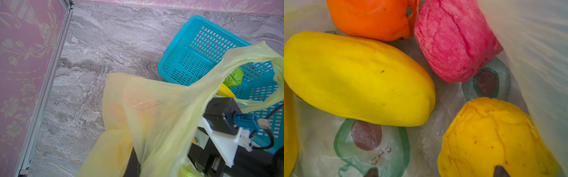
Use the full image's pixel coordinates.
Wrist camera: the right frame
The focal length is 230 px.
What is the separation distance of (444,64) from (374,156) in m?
0.09

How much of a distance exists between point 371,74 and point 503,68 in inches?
4.33

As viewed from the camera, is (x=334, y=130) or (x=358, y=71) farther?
(x=334, y=130)

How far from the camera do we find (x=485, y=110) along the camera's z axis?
13.3 cm

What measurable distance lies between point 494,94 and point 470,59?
0.05m

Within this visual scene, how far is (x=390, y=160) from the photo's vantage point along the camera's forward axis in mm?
188

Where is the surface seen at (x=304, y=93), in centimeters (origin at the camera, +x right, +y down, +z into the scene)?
(-8.7, 0.2, 16.8)

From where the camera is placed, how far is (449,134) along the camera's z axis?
139mm

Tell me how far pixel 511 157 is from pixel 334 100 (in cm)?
11.8

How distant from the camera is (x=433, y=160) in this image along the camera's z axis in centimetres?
18.6

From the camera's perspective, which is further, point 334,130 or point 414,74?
point 334,130

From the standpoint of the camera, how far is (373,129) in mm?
194

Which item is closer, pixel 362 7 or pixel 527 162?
pixel 527 162

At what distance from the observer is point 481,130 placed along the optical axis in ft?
0.42

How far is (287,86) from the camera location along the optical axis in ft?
0.62

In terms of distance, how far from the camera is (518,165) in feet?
0.39

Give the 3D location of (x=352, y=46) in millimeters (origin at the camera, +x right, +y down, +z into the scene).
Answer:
(-52, -29, 159)

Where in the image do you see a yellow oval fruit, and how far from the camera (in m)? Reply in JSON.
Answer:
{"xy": [490, 147], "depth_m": 0.124}
